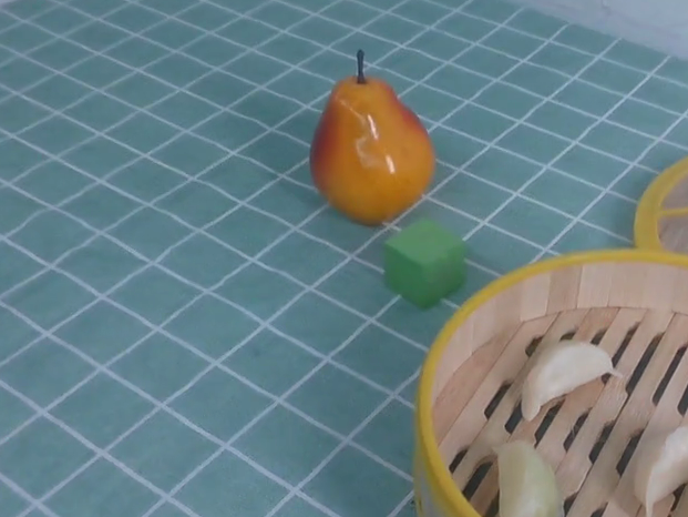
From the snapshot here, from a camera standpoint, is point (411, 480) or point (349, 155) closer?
point (411, 480)

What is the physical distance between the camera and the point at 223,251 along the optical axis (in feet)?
2.131

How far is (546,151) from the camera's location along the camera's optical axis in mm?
714

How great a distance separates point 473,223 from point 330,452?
0.207 meters

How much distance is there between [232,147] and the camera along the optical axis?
0.742 meters

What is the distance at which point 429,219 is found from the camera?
607 millimetres

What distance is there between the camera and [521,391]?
0.496 m

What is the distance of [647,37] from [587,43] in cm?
4.9

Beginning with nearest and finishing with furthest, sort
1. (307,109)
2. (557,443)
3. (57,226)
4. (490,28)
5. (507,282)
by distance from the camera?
(557,443), (507,282), (57,226), (307,109), (490,28)

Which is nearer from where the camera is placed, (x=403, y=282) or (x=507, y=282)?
(x=507, y=282)

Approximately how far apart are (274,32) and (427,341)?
402mm

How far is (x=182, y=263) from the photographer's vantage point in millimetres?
642

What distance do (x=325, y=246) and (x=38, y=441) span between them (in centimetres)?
20.9

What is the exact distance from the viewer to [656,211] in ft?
2.040

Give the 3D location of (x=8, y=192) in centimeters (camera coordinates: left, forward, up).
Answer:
(22.7, 71.4, 4.4)

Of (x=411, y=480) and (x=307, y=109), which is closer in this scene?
(x=411, y=480)

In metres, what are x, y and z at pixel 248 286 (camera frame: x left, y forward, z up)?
(0.058, 0.620, -0.017)

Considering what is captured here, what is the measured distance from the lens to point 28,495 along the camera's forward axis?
0.510 m

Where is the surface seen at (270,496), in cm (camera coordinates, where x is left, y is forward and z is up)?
(3.6, 49.8, -11.7)

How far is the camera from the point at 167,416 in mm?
543

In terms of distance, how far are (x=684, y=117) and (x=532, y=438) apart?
36.4 cm

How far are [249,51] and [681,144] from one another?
14.19 inches

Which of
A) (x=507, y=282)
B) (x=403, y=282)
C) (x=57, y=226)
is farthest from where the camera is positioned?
(x=57, y=226)
